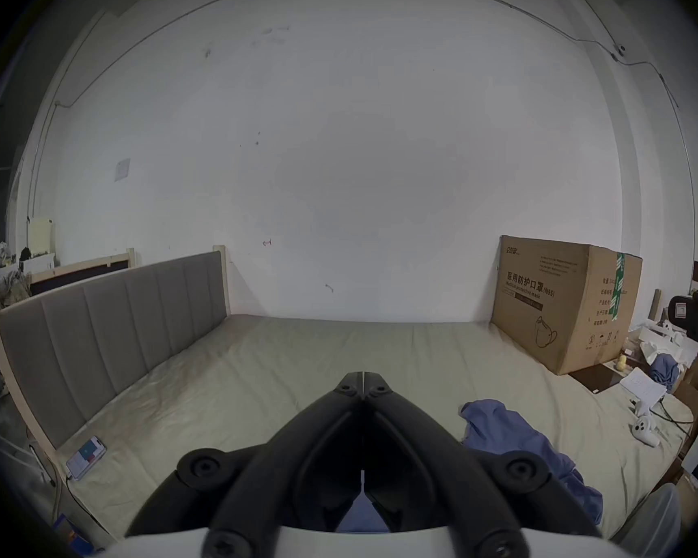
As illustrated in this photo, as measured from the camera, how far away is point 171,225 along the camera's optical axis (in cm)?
115.3

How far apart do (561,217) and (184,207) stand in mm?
2348

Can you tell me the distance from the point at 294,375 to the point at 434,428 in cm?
71.6

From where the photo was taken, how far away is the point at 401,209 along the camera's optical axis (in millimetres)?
1084

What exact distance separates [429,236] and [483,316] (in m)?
0.58

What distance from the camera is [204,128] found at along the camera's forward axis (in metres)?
1.02

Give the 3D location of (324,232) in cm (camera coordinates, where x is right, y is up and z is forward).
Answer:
(-12.3, 23.0, 112.7)

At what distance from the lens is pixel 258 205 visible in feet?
3.65

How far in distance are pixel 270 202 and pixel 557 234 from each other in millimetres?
1732

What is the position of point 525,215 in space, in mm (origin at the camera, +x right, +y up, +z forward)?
(1015, 367, 1039)

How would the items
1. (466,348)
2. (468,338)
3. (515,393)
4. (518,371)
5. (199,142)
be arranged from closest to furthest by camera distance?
1. (515,393)
2. (518,371)
3. (466,348)
4. (468,338)
5. (199,142)

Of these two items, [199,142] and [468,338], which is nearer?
[468,338]

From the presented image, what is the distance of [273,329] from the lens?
3.394 ft

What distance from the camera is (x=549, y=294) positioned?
691mm

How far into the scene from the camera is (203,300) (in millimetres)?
951

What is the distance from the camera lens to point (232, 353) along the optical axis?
80.0 centimetres

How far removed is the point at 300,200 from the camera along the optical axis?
1.10m

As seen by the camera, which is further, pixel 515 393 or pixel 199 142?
pixel 199 142

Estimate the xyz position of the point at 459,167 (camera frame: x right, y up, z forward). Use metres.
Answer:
(0.568, 0.584, 1.016)

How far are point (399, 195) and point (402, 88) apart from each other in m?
0.63

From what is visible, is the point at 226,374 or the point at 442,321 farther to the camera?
the point at 442,321

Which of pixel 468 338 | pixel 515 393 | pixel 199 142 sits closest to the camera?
pixel 515 393

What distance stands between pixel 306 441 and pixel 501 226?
4.461ft
